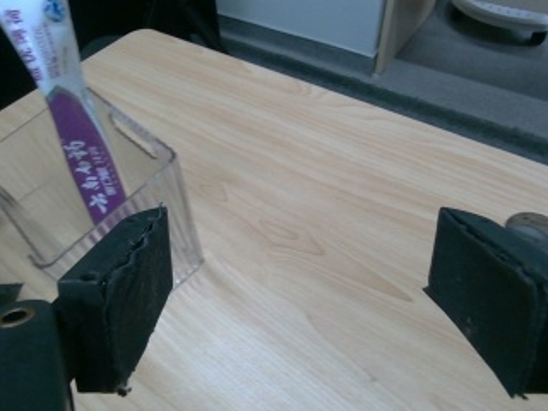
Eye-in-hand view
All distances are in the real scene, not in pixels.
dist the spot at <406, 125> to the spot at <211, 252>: 9 inches
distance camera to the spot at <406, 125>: 15 inches
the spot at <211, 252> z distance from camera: 12 inches
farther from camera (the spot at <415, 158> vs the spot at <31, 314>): the spot at <415, 158>
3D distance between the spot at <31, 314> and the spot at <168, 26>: 60 inches
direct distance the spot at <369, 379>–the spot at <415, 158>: 8 inches
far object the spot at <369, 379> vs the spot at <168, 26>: the spot at <168, 26>
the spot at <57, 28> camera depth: 8 inches
